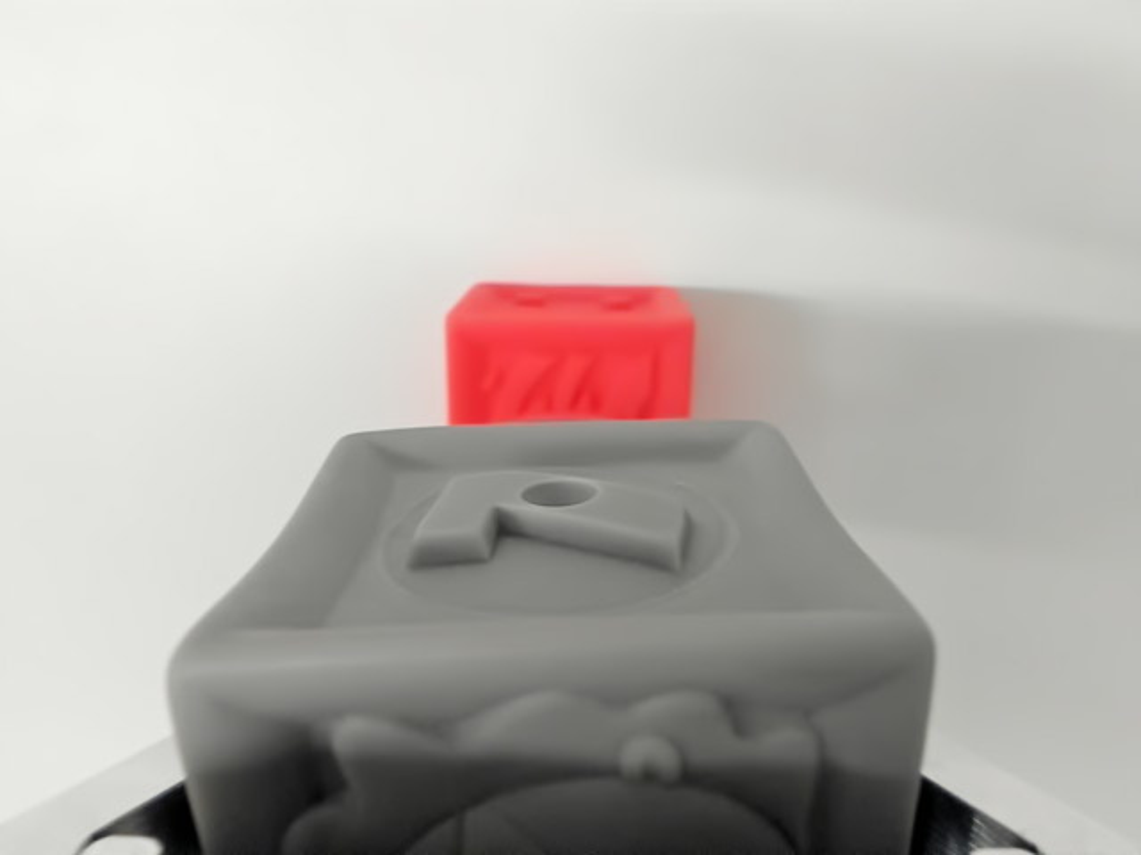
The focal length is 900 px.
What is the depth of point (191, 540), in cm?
26.2
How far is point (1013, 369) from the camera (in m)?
0.25
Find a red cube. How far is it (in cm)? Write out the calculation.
Pixel: (537, 351)
Edges: (448, 353), (690, 353)
Size in pixels = 690 - 448 = 242 px
Real size ~ 5.3 cm
Distance from the camera = focal length * real size / size in pixels = 900 * 5.3 / 242 = 19.7 cm
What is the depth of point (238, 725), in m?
0.07
